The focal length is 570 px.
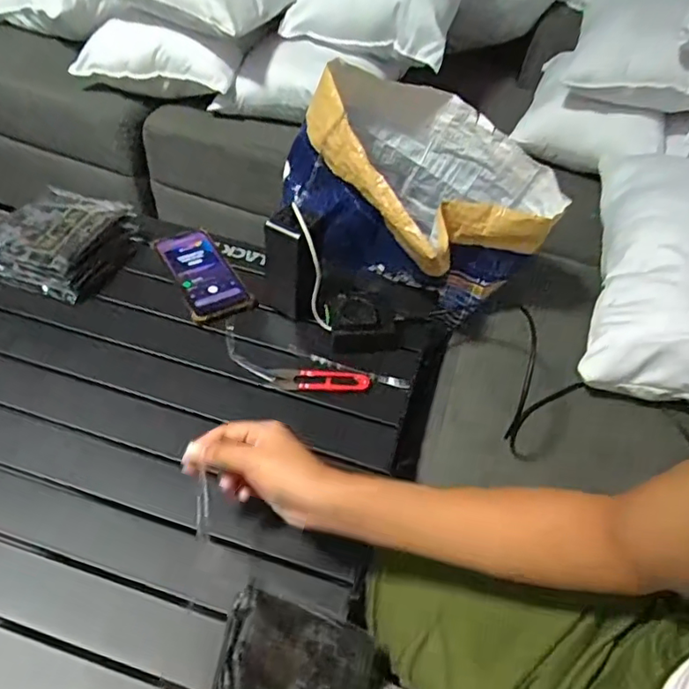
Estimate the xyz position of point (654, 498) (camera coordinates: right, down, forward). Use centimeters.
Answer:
(19.7, 9.8, 36.3)

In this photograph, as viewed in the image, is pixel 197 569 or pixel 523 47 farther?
pixel 523 47

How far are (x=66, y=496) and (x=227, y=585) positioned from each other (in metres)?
0.179

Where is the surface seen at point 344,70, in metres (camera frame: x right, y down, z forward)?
(-0.001, -0.347, 0.723)

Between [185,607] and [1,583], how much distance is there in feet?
0.510

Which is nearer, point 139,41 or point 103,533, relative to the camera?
point 103,533

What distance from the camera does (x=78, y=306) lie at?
696 millimetres

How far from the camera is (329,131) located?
0.665 meters

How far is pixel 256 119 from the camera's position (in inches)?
43.87

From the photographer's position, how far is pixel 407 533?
43.0cm

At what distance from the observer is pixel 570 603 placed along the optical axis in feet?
1.548

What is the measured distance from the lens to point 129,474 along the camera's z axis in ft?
1.833

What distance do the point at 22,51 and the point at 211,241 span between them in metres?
0.829

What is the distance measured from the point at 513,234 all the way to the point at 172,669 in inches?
22.82

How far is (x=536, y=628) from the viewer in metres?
0.472

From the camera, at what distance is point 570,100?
39.95 inches

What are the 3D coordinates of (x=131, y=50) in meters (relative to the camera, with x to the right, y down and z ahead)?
(-0.397, -0.548, 1.067)

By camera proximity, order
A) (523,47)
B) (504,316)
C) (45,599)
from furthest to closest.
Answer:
(523,47) > (504,316) > (45,599)

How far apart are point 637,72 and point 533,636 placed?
108.4 centimetres

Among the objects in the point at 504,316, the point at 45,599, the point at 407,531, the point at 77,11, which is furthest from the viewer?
the point at 77,11

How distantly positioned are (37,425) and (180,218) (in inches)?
30.37

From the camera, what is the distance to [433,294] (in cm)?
78.7
